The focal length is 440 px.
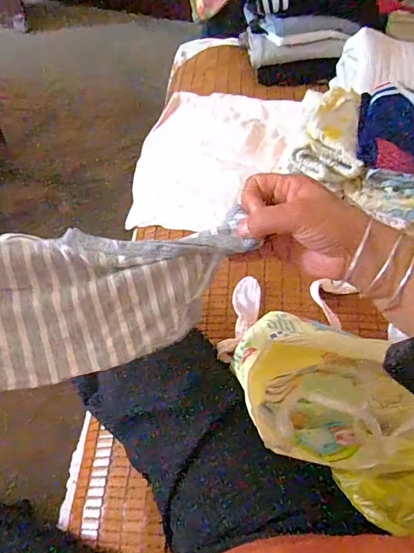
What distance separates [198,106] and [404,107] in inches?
18.28

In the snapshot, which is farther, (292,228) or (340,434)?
(340,434)

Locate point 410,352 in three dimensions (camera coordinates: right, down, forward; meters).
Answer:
(0.165, 0.062, 0.352)

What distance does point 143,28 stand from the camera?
1.613 meters

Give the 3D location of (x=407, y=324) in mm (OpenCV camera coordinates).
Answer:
(164, 39, 355)

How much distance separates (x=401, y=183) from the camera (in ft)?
2.286

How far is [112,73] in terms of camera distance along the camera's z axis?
1.617 meters

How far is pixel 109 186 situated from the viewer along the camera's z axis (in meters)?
1.721

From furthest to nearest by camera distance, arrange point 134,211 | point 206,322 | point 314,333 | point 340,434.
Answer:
1. point 134,211
2. point 206,322
3. point 314,333
4. point 340,434

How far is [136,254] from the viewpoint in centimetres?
37.7

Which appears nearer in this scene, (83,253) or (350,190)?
(83,253)

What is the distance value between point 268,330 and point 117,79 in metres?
1.411

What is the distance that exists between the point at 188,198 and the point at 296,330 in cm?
40.4

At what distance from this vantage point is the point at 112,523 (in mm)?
595

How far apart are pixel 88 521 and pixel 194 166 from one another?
645 mm

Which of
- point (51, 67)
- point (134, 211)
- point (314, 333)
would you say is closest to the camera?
point (314, 333)

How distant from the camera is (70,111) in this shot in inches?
63.74

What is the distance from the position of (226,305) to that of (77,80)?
1254 mm

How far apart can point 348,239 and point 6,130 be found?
155.7 cm

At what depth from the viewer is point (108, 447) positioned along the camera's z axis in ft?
2.163

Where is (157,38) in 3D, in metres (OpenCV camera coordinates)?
(-0.187, -0.895, 1.630)

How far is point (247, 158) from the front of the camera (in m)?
0.872

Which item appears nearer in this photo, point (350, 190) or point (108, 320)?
point (108, 320)
